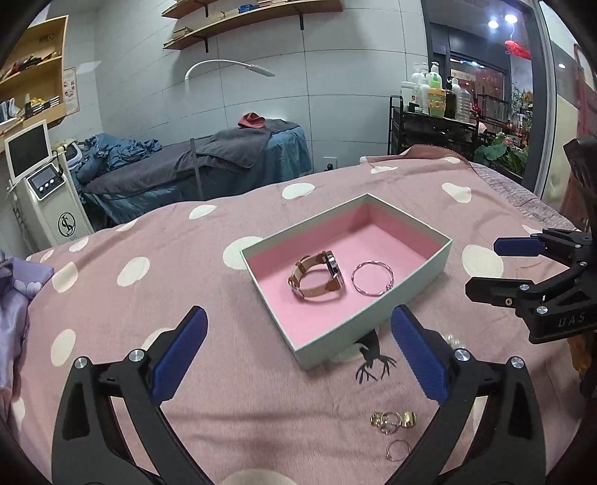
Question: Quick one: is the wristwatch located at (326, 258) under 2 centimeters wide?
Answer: no

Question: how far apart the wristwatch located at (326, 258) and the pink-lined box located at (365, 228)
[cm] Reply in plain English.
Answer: The real-world distance between the wristwatch located at (326, 258) and the pink-lined box located at (365, 228) is approximately 11.6 centimeters.

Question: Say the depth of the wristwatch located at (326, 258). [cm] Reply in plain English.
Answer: The wristwatch located at (326, 258) lies at roughly 24.9 centimeters from the camera.

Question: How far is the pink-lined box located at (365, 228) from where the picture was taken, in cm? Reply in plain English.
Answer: Relative to the camera, the pink-lined box located at (365, 228) sits at a depth of 33.3 centimeters.

